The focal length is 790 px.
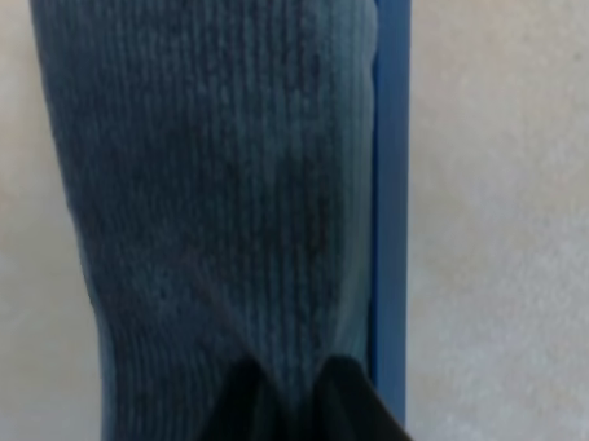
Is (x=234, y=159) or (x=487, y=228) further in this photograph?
(x=487, y=228)

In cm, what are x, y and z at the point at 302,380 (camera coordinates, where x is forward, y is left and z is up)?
(11.1, -0.1, -2.3)

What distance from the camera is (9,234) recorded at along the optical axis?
232 millimetres

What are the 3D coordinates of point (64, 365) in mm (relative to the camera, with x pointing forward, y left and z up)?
(243, 71, -45)

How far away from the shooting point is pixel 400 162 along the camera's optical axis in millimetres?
199

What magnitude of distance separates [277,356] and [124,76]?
1.84 inches

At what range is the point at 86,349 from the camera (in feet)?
0.78

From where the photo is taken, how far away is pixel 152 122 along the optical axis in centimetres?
11.7

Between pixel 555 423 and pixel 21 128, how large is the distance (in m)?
0.17

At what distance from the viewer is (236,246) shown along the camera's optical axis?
11.3 centimetres

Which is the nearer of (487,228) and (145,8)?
(145,8)

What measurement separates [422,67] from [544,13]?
0.03 m

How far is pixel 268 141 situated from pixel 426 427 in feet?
0.14

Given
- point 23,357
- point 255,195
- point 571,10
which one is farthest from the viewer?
point 23,357

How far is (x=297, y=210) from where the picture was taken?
0.11 m

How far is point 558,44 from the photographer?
18.3 centimetres

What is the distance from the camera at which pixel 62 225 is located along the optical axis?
227 millimetres

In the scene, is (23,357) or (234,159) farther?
(23,357)

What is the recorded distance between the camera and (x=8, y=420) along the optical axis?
254mm

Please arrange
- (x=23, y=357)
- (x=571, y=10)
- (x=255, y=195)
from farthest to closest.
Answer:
(x=23, y=357)
(x=571, y=10)
(x=255, y=195)

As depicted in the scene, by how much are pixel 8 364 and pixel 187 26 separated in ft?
0.56

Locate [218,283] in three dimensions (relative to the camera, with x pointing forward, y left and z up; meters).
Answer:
(0.115, 0.011, -0.009)
